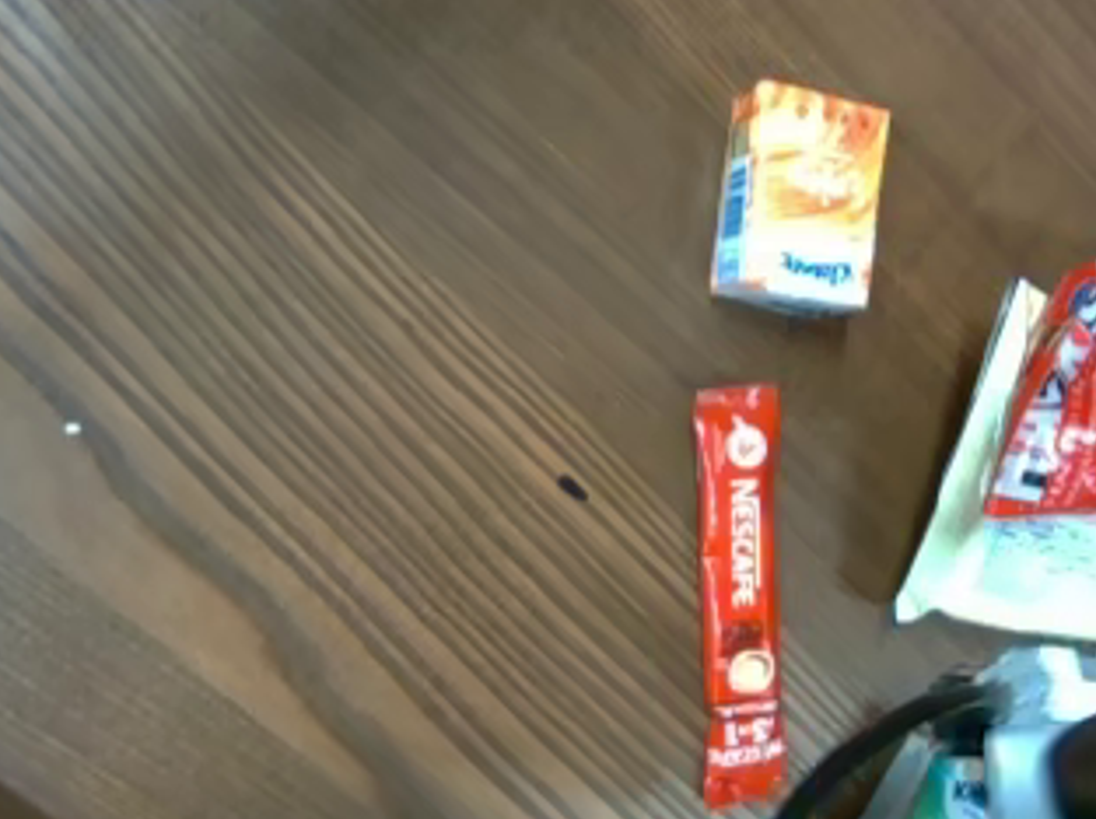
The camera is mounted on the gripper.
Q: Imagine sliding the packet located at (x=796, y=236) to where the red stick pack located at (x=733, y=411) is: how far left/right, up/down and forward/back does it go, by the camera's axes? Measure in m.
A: 0.02 to the left, 0.06 down, 0.02 forward
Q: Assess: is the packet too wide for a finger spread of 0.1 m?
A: No.
